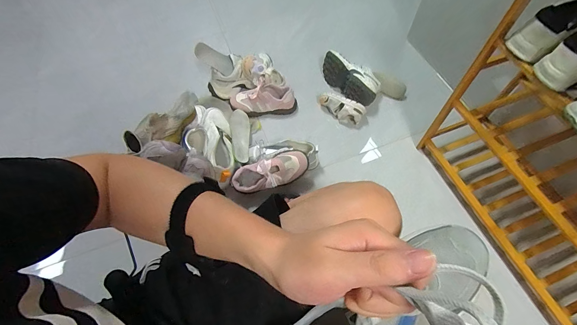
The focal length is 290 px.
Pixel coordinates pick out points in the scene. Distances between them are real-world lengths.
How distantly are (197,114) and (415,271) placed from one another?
0.94 meters

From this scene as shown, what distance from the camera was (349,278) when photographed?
7.33 inches

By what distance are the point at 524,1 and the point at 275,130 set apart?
73.4 centimetres

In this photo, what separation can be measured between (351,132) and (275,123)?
280 millimetres

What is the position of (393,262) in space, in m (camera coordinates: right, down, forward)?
(0.066, 0.063, 0.180)

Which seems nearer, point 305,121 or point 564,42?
point 564,42

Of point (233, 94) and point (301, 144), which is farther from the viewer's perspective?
point (233, 94)

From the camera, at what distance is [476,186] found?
2.844 feet

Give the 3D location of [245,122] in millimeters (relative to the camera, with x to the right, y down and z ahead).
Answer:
(-149, -140, 1000)

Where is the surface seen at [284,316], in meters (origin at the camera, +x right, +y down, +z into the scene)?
(-0.005, 0.215, 0.403)

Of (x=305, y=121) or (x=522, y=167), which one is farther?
(x=305, y=121)

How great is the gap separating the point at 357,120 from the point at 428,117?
24.4cm

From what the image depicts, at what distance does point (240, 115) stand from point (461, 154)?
0.77 metres

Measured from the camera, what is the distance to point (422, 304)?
0.17 m

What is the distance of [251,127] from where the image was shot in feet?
3.42

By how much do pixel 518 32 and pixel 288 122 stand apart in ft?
2.26

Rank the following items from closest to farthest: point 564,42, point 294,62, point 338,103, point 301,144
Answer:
point 564,42 < point 301,144 < point 338,103 < point 294,62

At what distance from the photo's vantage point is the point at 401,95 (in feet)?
3.63

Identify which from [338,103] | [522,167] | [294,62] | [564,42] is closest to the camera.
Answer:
[564,42]

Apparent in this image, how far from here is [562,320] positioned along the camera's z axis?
71.3cm

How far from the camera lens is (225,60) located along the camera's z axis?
1.05 meters

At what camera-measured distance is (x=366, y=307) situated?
0.675 feet

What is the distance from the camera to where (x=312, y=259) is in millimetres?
202
